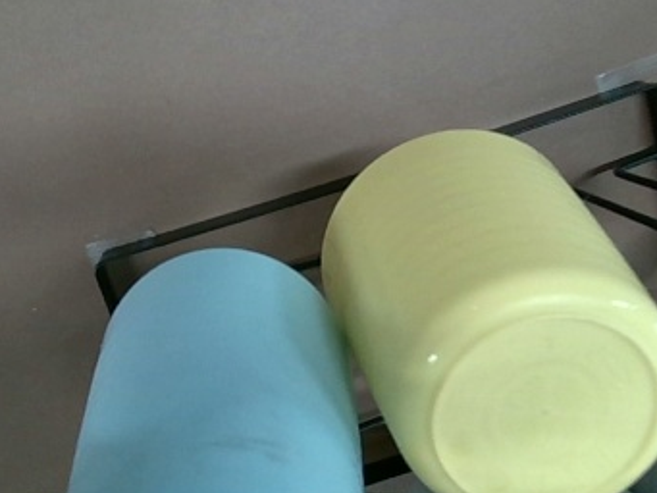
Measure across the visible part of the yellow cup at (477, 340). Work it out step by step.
Physical span ≈ 5.9 cm
Edge pixels: (381, 410), (611, 244)
Apparent span = √((611 − 381)² + (410 − 244)²) = 284 px
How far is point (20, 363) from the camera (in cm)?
30.5
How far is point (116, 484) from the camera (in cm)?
13.6
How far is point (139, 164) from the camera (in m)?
0.29
